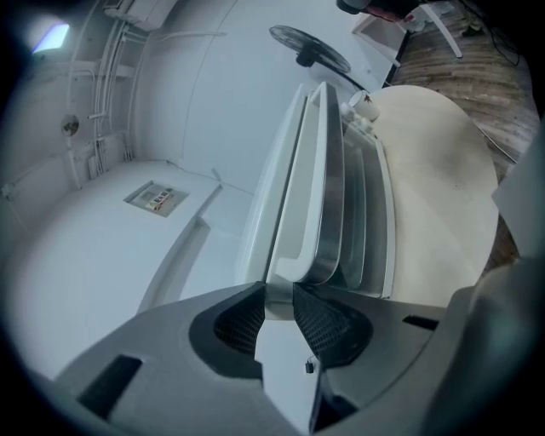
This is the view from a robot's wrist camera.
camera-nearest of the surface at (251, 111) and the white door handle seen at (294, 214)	white door handle seen at (294, 214)
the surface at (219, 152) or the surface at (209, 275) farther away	surface at (219, 152)
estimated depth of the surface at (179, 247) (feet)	2.9
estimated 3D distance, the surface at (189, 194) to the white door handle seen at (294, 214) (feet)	5.0
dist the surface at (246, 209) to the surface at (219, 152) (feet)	2.6
